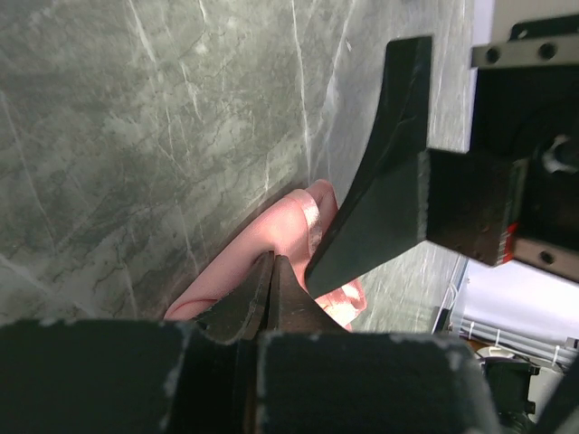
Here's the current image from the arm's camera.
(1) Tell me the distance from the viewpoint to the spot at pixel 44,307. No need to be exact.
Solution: Approximately 3 inches.
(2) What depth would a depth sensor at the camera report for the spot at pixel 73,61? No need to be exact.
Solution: Approximately 3 inches.
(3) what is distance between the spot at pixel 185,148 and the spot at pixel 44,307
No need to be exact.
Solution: Approximately 2 inches.
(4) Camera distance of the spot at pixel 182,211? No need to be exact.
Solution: Approximately 5 inches.
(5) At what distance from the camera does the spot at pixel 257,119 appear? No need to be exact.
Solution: Approximately 5 inches.
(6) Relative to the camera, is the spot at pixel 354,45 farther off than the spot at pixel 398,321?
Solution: No.
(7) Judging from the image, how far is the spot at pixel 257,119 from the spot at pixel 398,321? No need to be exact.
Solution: Approximately 12 inches.
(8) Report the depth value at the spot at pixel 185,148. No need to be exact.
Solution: Approximately 4 inches.
